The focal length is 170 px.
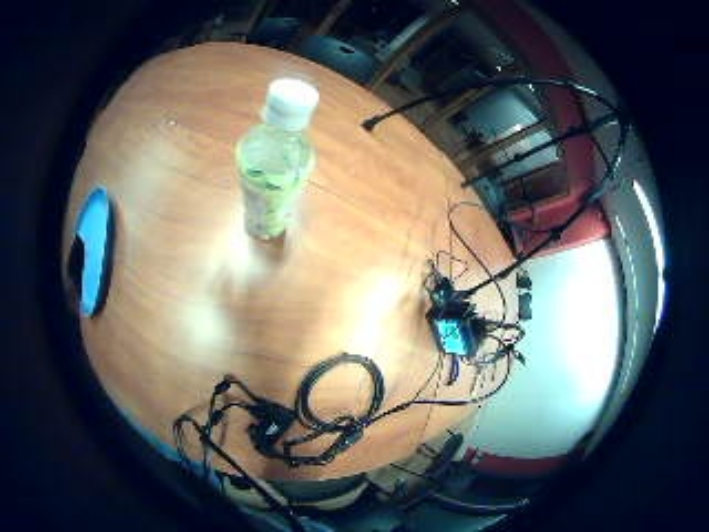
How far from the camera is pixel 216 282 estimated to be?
0.192m

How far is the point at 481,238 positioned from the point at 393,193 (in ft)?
1.873

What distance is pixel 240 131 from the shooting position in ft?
0.776

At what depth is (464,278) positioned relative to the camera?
1.737 ft

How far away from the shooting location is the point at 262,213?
15.3 centimetres

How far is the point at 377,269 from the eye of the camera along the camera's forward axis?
346 mm

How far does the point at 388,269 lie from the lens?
1.190ft

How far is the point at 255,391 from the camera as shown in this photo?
0.590 feet

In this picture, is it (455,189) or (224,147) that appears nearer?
(224,147)

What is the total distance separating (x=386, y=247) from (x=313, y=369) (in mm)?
280

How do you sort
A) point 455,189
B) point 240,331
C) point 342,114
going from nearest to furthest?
point 240,331 < point 342,114 < point 455,189

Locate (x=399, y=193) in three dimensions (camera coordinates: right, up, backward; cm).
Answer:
(11.0, 17.1, -43.5)

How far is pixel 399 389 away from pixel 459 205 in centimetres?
69.5

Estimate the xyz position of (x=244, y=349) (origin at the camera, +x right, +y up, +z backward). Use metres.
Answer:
(-0.168, -0.136, -0.192)

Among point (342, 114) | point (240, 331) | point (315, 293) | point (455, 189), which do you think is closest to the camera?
point (240, 331)

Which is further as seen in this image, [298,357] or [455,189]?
[455,189]

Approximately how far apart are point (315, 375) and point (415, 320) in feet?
0.836

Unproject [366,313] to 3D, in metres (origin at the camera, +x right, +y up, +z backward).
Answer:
(0.013, -0.110, -0.309)

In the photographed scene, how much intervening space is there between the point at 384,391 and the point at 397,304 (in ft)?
0.614

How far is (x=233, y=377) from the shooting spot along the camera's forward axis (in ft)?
0.555

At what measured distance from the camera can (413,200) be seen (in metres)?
0.460

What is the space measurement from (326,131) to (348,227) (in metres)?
0.256

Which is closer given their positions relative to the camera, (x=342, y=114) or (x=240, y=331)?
(x=240, y=331)
